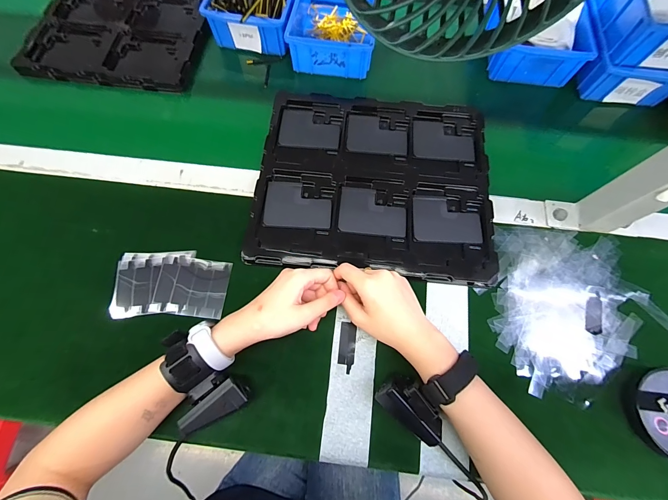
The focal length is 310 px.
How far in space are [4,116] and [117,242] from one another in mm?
440

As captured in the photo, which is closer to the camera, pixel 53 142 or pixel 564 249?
pixel 564 249

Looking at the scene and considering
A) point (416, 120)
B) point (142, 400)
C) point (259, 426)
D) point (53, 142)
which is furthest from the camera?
point (53, 142)

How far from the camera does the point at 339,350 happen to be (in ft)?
1.199

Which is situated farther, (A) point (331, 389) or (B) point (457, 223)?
(B) point (457, 223)

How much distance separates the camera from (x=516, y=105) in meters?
0.565

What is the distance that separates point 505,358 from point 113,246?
51.8cm

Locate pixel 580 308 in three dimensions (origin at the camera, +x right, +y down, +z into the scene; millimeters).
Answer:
(314, 74, 393)

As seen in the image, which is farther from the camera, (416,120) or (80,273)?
(416,120)

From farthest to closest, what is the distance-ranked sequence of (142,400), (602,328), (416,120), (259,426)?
(416,120), (602,328), (259,426), (142,400)

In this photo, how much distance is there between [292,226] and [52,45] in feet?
1.805

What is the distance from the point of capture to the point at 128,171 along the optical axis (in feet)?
1.425

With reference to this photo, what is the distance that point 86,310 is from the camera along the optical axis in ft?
1.242

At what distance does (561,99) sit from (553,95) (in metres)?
0.016

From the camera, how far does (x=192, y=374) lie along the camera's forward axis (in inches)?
11.80

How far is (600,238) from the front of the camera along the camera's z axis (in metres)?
0.423

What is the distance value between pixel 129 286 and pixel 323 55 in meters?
0.436

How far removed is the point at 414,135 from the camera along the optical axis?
0.462m

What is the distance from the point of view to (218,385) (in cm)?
31.4

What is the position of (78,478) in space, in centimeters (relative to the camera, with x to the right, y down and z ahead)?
(-23.2, 20.8, 27.7)

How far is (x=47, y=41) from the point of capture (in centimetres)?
51.5

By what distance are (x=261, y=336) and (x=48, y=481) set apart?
0.710ft

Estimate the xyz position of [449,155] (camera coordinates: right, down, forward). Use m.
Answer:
(0.171, -0.140, 0.452)
